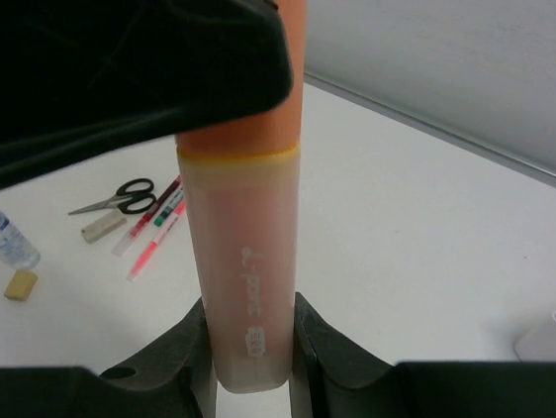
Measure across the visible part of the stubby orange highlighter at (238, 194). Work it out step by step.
Actual size: about 2.2 cm
Endpoints: (185, 193), (296, 197)
Apparent size = sqrt((296 - 185)^2 + (197 - 193)^2) = 111 px
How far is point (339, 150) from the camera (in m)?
0.552
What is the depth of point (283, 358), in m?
0.111
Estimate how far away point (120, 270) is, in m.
0.454
